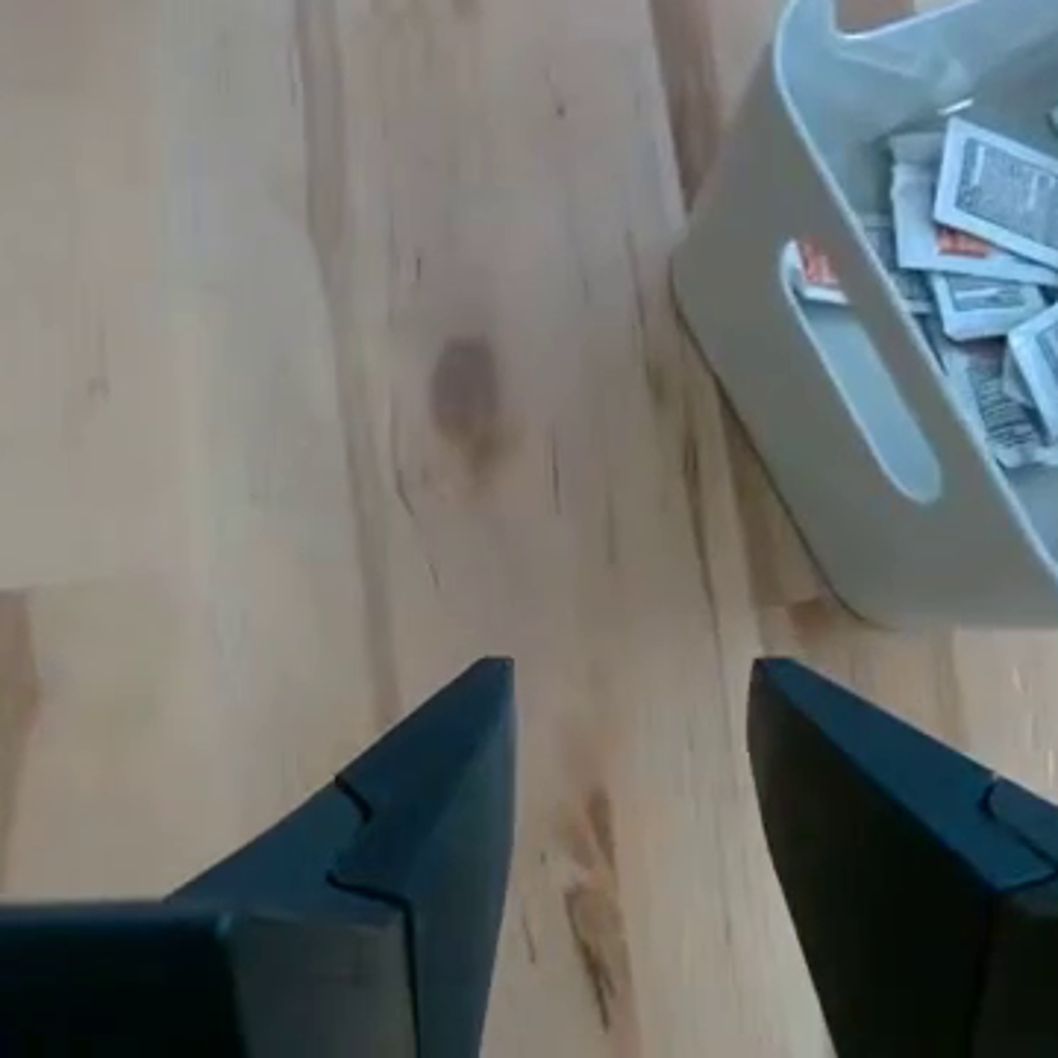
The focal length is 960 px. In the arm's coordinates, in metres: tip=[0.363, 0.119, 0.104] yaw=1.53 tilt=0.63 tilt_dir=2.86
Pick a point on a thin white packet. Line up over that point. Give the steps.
Thin white packet: pixel (1024, 201)
Where the gripper would land: (518, 734)
Offset right in the picture ~ 0.137 m
Offset up in the picture ~ 0.146 m
Picture right, in the arm's axes = (cos(yaw), sin(yaw)) = (cos(1.53), sin(1.53)) = (0.041, 0.999)
Picture up, in the arm's axes = (-sin(yaw), cos(yaw)) = (-0.999, 0.041)
Move = offset right * picture right + offset up * picture up = 0.137 * (0.041, 0.999) + 0.146 * (-0.999, 0.041) = (-0.140, 0.143) m
Target = tip + move = (0.363, 0.119) + (-0.140, 0.143) = (0.223, 0.262) m
Distance to move = sqrt((-0.140)**2 + 0.143**2) = 0.200 m
Already lined up (within 0.02 m)? 0.200 >= 0.02, so no
